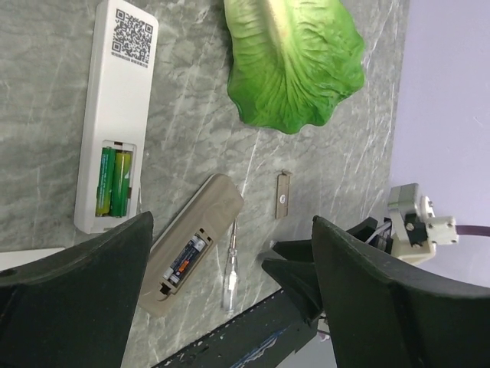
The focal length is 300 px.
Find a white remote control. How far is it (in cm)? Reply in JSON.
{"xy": [115, 115], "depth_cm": 19.2}
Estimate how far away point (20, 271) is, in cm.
7.7
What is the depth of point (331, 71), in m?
0.249
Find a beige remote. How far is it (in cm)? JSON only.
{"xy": [191, 245], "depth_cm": 25.6}
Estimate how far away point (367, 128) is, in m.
0.543
